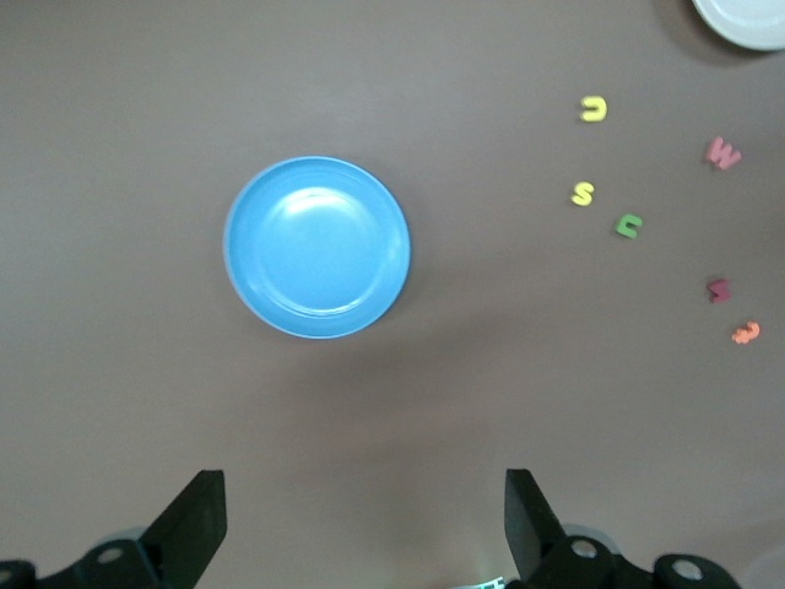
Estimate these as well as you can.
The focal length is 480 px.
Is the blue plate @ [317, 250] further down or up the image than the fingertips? up
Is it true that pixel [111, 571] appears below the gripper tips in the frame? yes
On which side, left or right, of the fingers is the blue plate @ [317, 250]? left
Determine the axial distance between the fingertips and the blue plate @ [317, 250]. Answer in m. 0.373
